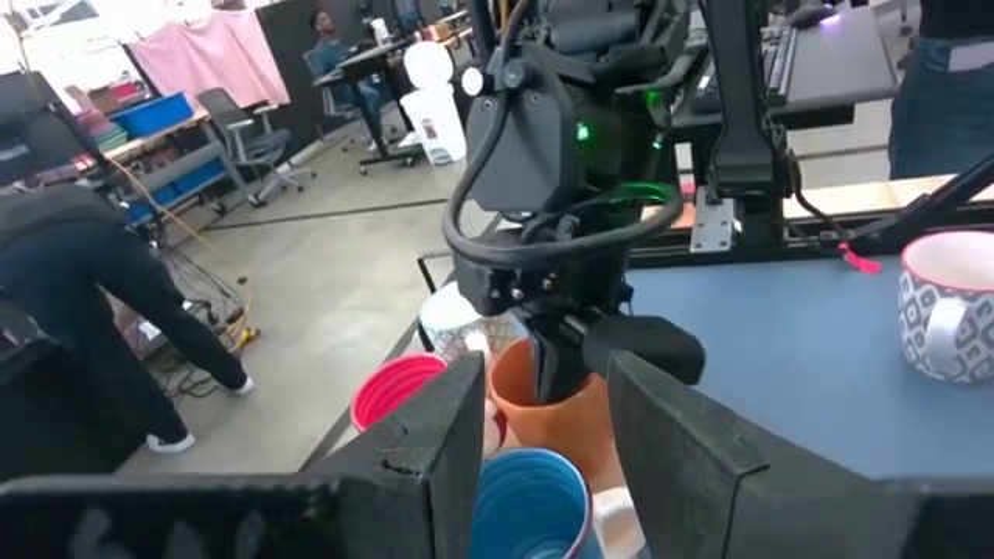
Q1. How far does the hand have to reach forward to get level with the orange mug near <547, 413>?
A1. 0.200 metres.

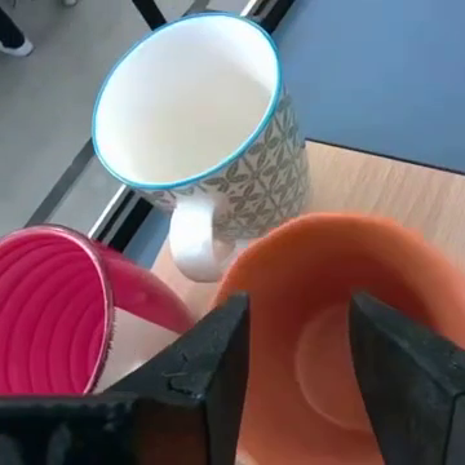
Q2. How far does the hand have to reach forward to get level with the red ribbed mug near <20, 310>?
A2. 0.063 metres.

